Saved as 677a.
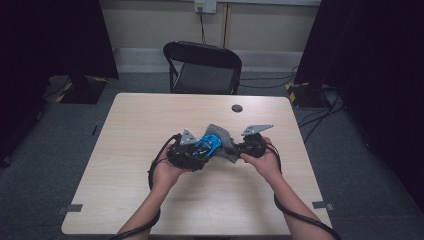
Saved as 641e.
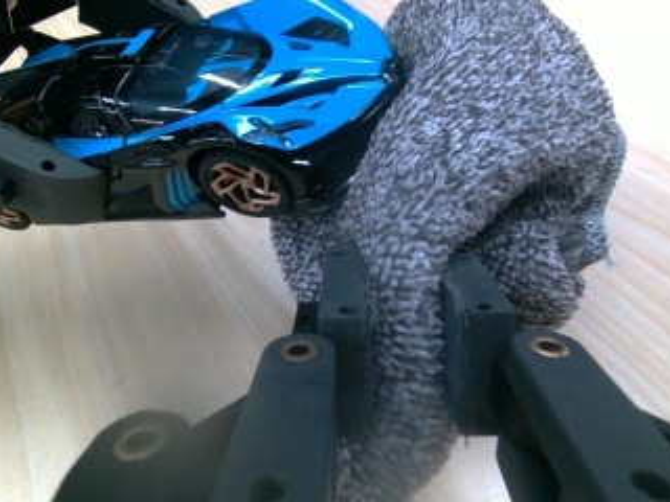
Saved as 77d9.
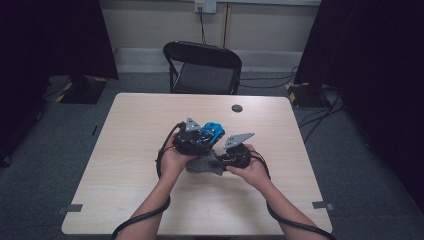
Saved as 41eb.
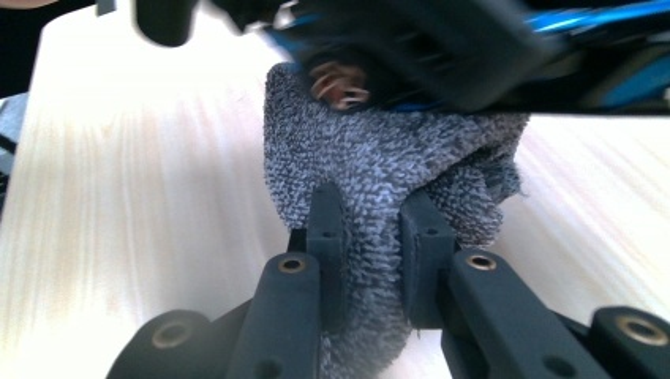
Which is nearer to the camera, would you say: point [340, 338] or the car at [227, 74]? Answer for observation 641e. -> Going with point [340, 338].
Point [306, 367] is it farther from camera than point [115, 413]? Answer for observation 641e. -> No.
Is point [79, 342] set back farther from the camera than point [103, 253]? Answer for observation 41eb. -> No.
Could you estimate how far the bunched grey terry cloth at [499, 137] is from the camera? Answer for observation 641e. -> The depth is 8.3 centimeters.
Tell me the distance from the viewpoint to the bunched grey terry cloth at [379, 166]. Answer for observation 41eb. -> Maybe 8.9 centimeters.
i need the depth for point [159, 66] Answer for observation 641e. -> About 12.2 centimeters.
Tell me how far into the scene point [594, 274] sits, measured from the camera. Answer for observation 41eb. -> I'd estimate 15.6 centimeters.
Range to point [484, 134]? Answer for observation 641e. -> Maybe 8.3 centimeters.
